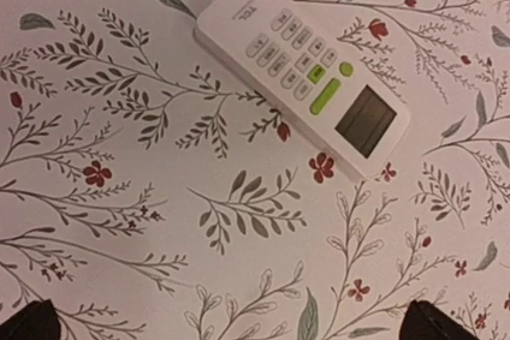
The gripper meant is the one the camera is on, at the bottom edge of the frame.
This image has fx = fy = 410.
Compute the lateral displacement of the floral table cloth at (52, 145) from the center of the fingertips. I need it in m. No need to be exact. left 0.10
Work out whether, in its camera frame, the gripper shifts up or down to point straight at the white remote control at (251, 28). up
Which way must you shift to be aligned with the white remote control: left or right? right
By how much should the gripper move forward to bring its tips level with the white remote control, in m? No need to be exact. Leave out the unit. 0.17
